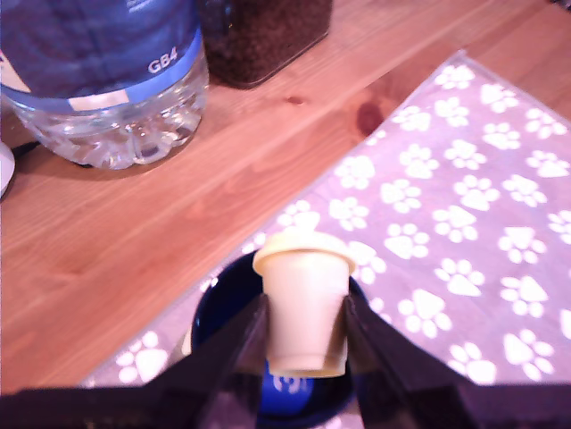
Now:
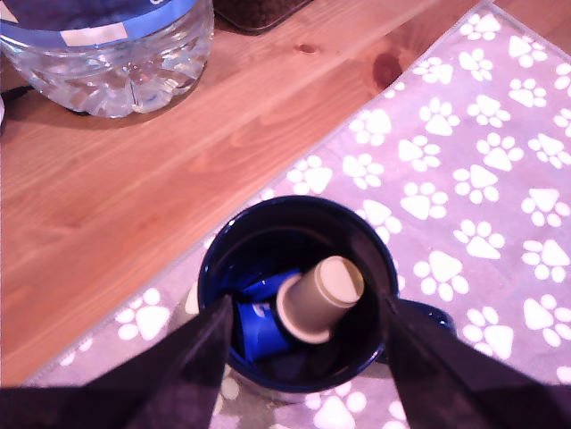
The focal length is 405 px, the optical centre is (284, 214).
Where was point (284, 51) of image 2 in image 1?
[274, 103]
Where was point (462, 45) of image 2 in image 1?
[438, 94]
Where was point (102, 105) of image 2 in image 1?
[105, 158]
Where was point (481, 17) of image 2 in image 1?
[455, 67]
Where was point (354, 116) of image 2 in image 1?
[339, 162]
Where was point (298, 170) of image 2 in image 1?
[288, 214]
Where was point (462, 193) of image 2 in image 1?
[442, 233]
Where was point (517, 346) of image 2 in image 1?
[498, 380]
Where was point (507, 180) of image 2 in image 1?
[484, 220]
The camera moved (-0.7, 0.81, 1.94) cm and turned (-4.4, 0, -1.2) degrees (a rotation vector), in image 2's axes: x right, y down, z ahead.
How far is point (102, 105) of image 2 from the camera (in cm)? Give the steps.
Same point in image 1: (105, 158)
Lens distortion: small
Corrected for the turn = (105, 158) rotated by (4.4, 0, 1.2) degrees = (104, 122)
Parallax in y = 122 - 105 = 17 px
Pixels from centre = 122 - 214 = -92 px
Depth = (focal length * move down - pixels from centre * move ahead) / parallax = (405 * 0.81 - (-92) * 1.94) / 17 = (328.05 - (-178.48)) / 17 = 506.53 / 17 = 29.8 cm
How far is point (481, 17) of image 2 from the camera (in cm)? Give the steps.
Same point in image 1: (455, 67)
Lens distortion: small
Corrected for the turn = (455, 67) rotated by (4.4, 0, 1.2) degrees = (464, 35)
Parallax in y = 35 - 17 = 18 px
Pixels from centre = 35 - 214 = -179 px
Depth = (focal length * move down - pixels from centre * move ahead) / parallax = (405 * 0.81 - (-179) * 1.94) / 18 = (328.05 - (-347.26)) / 18 = 675.31 / 18 = 37.5 cm
